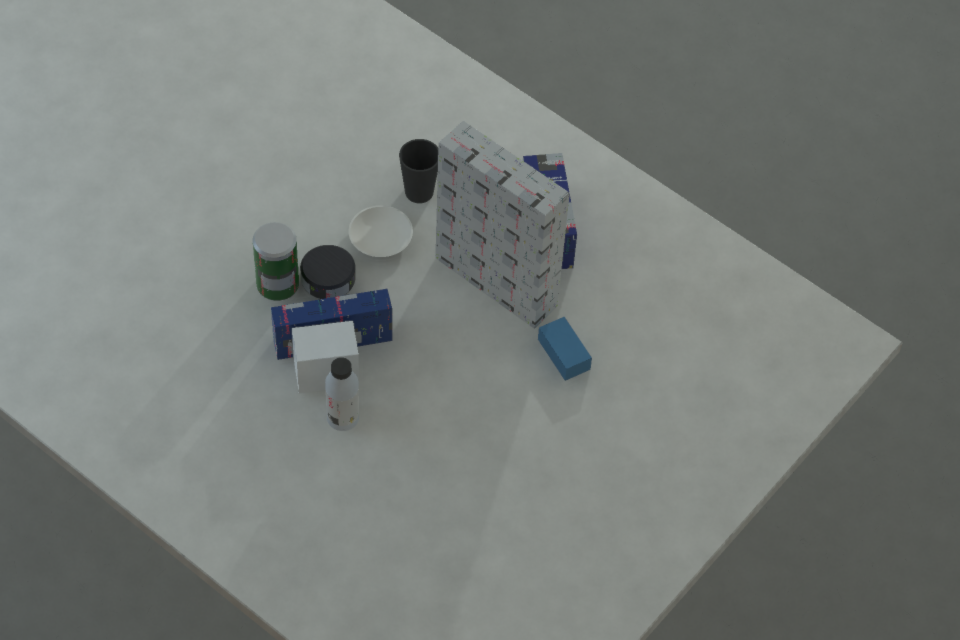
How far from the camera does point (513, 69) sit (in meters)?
4.69

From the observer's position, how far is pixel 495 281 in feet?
11.06

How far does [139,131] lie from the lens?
357.6 centimetres

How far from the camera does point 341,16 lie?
372.9cm

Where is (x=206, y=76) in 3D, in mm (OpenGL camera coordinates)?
(-452, 402, -3645)

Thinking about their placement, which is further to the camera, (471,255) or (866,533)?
(866,533)

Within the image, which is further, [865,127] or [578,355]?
[865,127]

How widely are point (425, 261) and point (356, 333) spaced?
0.20 m

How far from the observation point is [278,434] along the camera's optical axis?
10.710 ft

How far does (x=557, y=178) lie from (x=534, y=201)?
0.29 metres

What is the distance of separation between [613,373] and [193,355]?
2.087 feet

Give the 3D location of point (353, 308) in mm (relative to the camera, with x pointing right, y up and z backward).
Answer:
(-188, 17, -3288)

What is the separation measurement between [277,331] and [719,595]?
1.14 meters

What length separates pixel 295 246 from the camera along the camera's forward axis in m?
3.32

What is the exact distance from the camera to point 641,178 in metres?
3.56

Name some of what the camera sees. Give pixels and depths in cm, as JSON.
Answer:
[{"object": "block", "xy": [564, 348], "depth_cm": 332.6}]

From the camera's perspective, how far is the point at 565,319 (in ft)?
11.01
